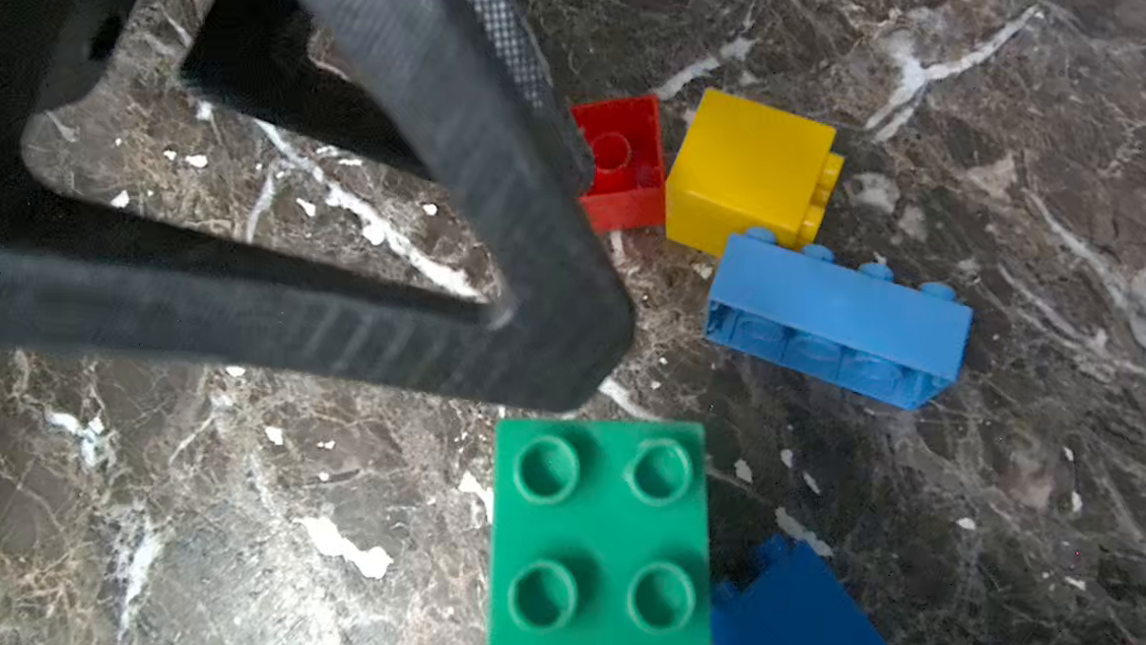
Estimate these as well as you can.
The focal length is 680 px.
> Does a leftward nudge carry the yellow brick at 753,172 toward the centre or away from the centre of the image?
toward the centre
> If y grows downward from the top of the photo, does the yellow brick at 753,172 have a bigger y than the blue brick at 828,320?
no
